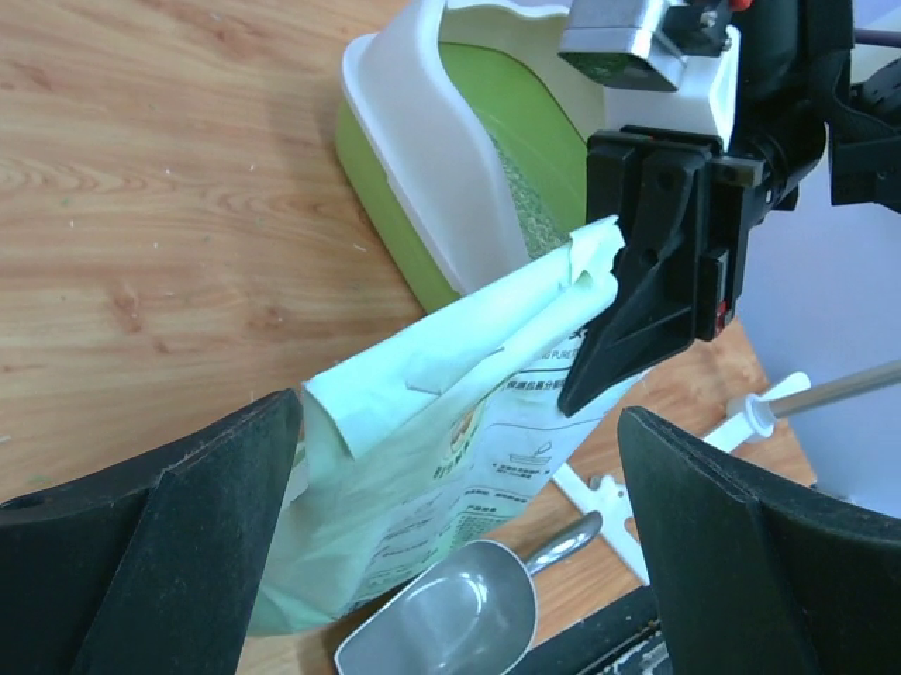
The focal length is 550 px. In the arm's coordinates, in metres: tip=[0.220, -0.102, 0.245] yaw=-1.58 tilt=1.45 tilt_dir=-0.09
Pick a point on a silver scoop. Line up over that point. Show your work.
Silver scoop: pixel (465, 618)
Where the gripper would land: (438, 422)
Offset right in the image ≈ 0.150 m
Offset up in the image ≈ -0.028 m
Image right, in the arm's axes = (cos(yaw), sin(yaw)) = (cos(-1.58), sin(-1.58)) = (-0.009, -1.000)
Image up, in the arm's axes = (-sin(yaw), cos(yaw)) = (1.000, -0.009)
Move = offset right × image right + offset up × image up = 0.150 × (-0.009, -1.000) + (-0.028) × (1.000, -0.009) = (-0.029, -0.150) m
Target = tip + move = (0.220, -0.102) + (-0.029, -0.150) = (0.191, -0.252) m
Length of the move = √((-0.029)² + (-0.150)²) = 0.153 m
Already lined up (within 0.02 m)? 0.153 ≥ 0.02, so no
